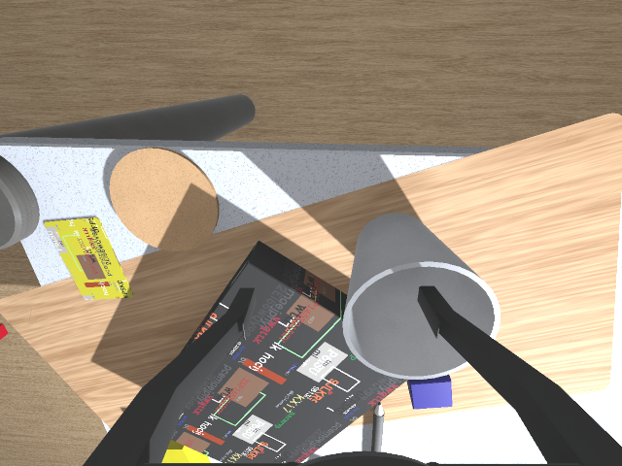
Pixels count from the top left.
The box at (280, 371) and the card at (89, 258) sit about 20.5 centimetres from each other.
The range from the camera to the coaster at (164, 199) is 25.7 centimetres.
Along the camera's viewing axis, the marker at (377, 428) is 35.3 centimetres out.
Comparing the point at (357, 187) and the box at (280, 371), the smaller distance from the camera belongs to the point at (357, 187).
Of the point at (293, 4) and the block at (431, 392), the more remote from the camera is the point at (293, 4).
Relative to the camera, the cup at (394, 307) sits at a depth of 24.3 centimetres.
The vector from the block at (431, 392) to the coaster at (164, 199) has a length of 28.7 centimetres.
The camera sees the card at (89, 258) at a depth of 29.3 centimetres.
